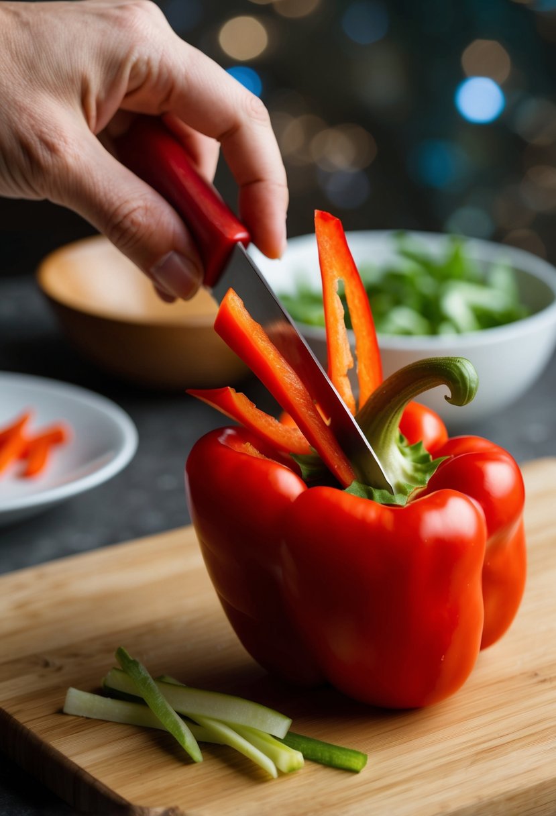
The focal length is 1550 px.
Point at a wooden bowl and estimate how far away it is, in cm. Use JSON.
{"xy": [135, 321], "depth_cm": 63.9}
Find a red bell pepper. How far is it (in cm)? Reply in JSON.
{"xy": [362, 542], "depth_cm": 40.5}
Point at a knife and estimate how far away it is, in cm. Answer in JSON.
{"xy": [238, 272], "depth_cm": 46.3}
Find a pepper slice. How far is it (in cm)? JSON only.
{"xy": [357, 311], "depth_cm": 44.1}
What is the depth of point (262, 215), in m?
0.49
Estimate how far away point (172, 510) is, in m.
0.59
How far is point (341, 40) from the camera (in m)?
0.90
